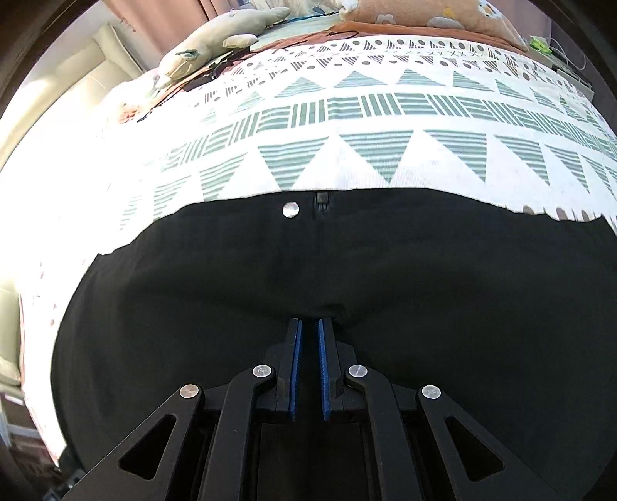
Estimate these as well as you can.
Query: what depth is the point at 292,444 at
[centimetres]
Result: roughly 8.7 centimetres
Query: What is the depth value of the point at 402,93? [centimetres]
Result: roughly 21.7 centimetres
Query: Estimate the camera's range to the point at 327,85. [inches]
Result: roughly 10.0 inches
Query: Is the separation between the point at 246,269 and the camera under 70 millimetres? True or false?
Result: false
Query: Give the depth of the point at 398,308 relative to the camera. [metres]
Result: roughly 0.110 metres
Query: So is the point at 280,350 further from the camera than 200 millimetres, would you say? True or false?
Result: false
